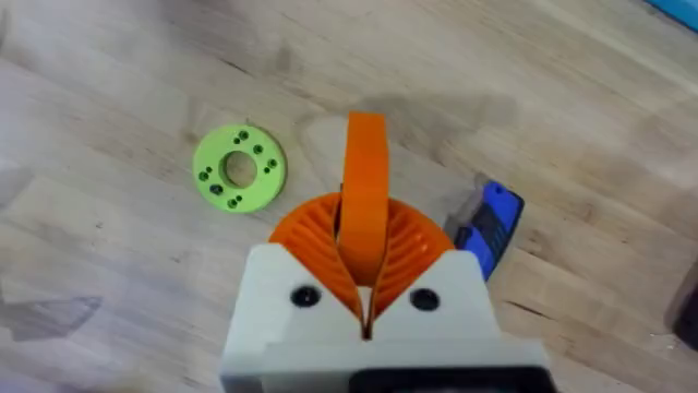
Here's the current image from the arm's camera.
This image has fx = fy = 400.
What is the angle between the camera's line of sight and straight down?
about 10°
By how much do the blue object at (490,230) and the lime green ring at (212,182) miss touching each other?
about 18.3 cm
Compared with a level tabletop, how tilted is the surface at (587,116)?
about 0°
